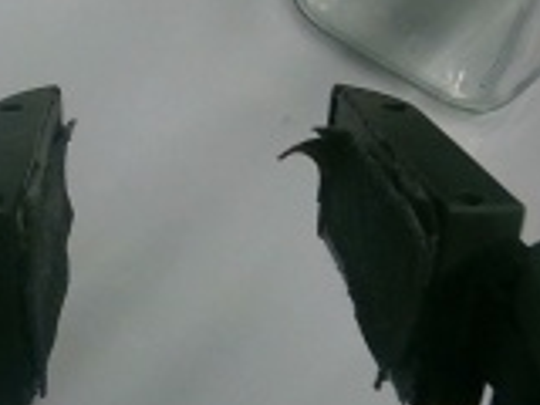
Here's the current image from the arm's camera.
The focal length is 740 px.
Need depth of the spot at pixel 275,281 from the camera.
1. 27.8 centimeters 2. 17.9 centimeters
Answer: 2. 17.9 centimeters
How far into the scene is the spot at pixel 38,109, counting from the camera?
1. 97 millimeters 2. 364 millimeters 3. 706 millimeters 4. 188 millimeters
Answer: 1. 97 millimeters
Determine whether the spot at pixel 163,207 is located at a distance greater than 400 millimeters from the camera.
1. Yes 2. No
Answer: 2. No
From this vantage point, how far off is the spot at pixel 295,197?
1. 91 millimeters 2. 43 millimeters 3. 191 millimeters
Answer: 3. 191 millimeters
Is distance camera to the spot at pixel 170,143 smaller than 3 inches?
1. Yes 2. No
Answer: 2. No
